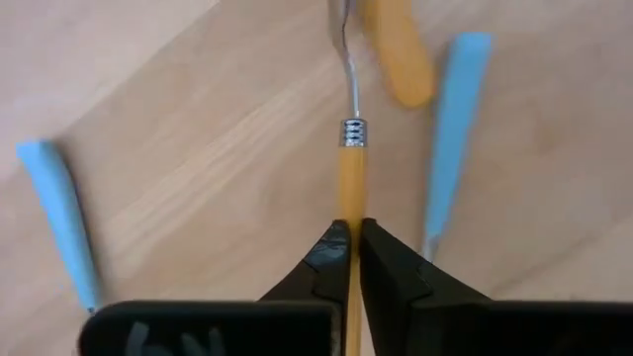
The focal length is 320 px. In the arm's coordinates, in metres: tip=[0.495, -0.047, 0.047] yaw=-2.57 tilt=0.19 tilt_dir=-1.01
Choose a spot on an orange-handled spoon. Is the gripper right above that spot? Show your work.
Orange-handled spoon: pixel (350, 188)
Where the gripper would land: (340, 205)
Gap right in the picture ≈ 0.000 m
Gap up in the picture ≈ 0.018 m
Picture right, in the arm's axes = (cos(yaw), sin(yaw)) = (cos(-2.57), sin(-2.57)) = (-0.841, -0.541)
Picture up, in the arm's axes = (-sin(yaw), cos(yaw)) = (0.541, -0.841)
Move = gap right × picture right + gap up × picture up = 0.000 × (-0.841, -0.541) + 0.018 × (0.541, -0.841) = (0.010, -0.015) m
Target = tip + move = (0.495, -0.047) + (0.010, -0.015) = (0.505, -0.062) m
Length of the move = √(0.010² + (-0.015)²) = 0.018 m
Lined up (within 0.02 m)? 0.018 < 0.02, so yes
